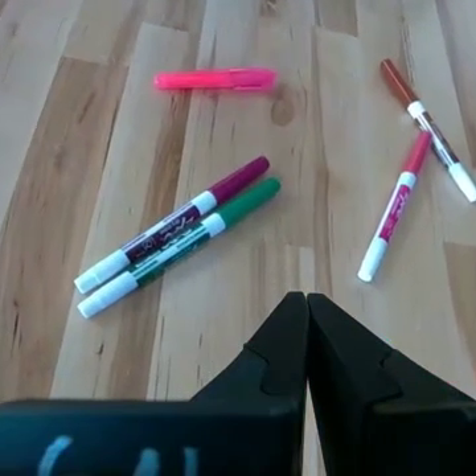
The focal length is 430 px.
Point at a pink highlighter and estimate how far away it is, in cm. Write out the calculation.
Pixel: (214, 79)
Edges: (155, 79), (274, 79)
Apparent size = 274 - 155 = 119 px
Physical size ≈ 8.4 cm
Distance = focal length × physical size / apparent size = 430 × 8.4 / 119 = 30.4 cm
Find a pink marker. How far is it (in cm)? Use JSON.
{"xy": [394, 210], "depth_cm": 28.6}
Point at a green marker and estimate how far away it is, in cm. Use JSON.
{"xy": [177, 245], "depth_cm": 23.7}
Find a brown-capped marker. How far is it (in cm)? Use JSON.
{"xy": [427, 126], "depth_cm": 33.1}
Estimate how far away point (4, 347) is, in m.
0.203
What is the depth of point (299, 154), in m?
0.297
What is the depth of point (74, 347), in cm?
21.0
